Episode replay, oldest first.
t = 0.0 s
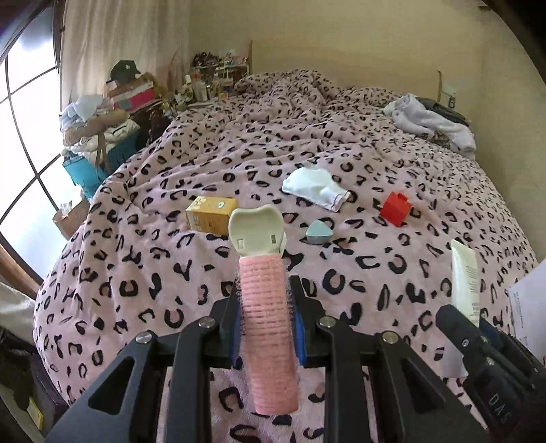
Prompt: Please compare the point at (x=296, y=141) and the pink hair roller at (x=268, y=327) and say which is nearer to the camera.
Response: For the point at (x=296, y=141) versus the pink hair roller at (x=268, y=327), closer to the camera is the pink hair roller at (x=268, y=327).

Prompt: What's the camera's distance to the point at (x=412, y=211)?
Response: The point at (x=412, y=211) is at a depth of 37 centimetres.

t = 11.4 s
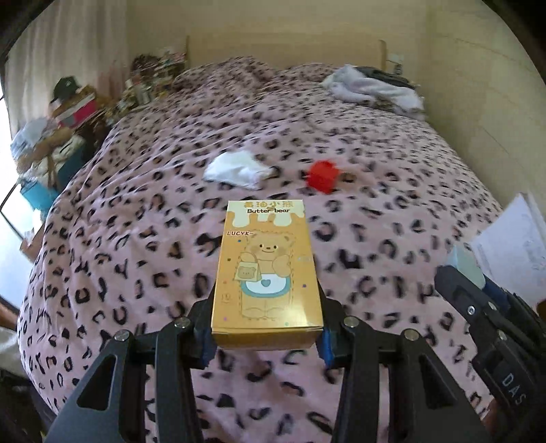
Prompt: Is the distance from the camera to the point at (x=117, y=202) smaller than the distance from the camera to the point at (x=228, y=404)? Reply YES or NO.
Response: NO

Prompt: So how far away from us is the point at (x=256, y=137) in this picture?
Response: The photo places the point at (x=256, y=137) at a depth of 50 centimetres.

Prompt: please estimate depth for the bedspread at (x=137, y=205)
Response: The depth of the bedspread at (x=137, y=205) is 37 centimetres.

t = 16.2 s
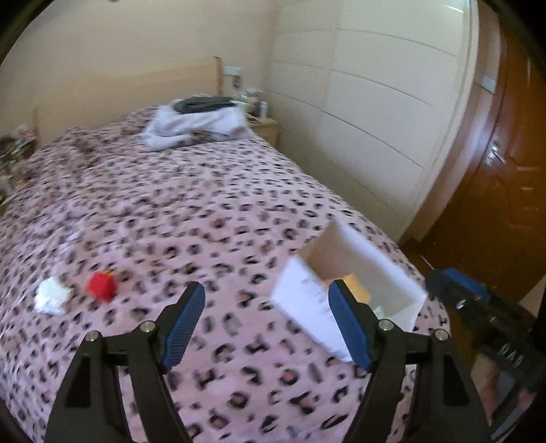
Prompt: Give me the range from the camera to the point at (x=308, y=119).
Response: Looking through the camera, the point at (x=308, y=119) is about 132 centimetres away.

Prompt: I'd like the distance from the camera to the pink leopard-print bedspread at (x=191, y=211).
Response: Looking through the camera, the pink leopard-print bedspread at (x=191, y=211) is about 53 centimetres away.

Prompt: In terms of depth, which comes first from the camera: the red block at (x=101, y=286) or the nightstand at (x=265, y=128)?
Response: Checking the red block at (x=101, y=286) against the nightstand at (x=265, y=128), the one with less depth is the red block.

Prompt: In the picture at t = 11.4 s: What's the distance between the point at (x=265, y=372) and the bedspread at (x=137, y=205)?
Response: Taking depth into account, the point at (x=265, y=372) and the bedspread at (x=137, y=205) are 38 centimetres apart.

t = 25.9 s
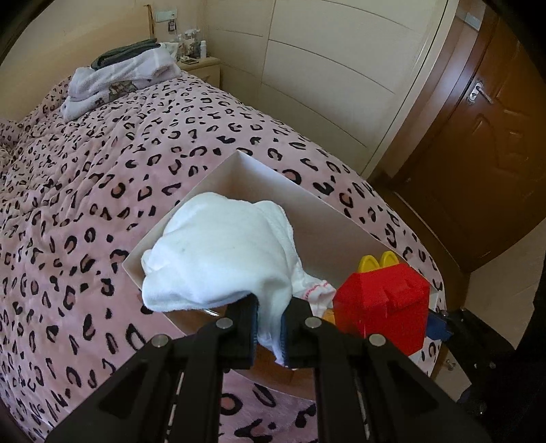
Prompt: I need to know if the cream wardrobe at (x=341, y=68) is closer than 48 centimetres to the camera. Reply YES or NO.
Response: NO

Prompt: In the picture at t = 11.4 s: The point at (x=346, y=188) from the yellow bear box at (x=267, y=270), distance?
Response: From the point at (x=346, y=188) to the yellow bear box at (x=267, y=270) it is 35 centimetres.

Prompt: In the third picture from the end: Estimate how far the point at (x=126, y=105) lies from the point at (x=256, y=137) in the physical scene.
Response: Measured in 3D, the distance from the point at (x=256, y=137) to the point at (x=126, y=105) is 145 centimetres.

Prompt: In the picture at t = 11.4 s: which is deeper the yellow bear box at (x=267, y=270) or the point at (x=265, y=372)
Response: Out of the yellow bear box at (x=267, y=270) and the point at (x=265, y=372), the one further from the camera is the point at (x=265, y=372).

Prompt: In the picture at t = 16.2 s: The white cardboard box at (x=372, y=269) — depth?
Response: Measured from the camera, the white cardboard box at (x=372, y=269) is 29 centimetres away.

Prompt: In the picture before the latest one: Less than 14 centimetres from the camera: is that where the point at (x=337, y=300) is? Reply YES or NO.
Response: YES

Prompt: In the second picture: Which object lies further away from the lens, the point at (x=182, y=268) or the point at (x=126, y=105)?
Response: In terms of distance to the camera, between the point at (x=182, y=268) and the point at (x=126, y=105) the larger belongs to the point at (x=126, y=105).

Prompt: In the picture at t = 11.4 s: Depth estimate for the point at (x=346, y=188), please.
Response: The camera is separated from the point at (x=346, y=188) by 39 centimetres.

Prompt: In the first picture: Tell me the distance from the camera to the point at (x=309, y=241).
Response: From the lens, the point at (x=309, y=241) is about 33 centimetres away.

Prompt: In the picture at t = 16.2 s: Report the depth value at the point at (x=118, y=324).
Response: The point at (x=118, y=324) is at a depth of 29 centimetres.

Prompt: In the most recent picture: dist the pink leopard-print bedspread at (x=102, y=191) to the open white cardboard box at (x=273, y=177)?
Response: Straight-line distance, the pink leopard-print bedspread at (x=102, y=191) to the open white cardboard box at (x=273, y=177): 35 centimetres.

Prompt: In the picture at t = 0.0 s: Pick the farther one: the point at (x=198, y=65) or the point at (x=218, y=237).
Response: Between the point at (x=198, y=65) and the point at (x=218, y=237), the greater distance from the camera belongs to the point at (x=198, y=65).

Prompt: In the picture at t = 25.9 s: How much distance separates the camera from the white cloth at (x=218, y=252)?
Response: The z-distance from the camera to the white cloth at (x=218, y=252) is 9 centimetres.

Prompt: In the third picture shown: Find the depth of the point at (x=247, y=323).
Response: The depth of the point at (x=247, y=323) is 34 centimetres.

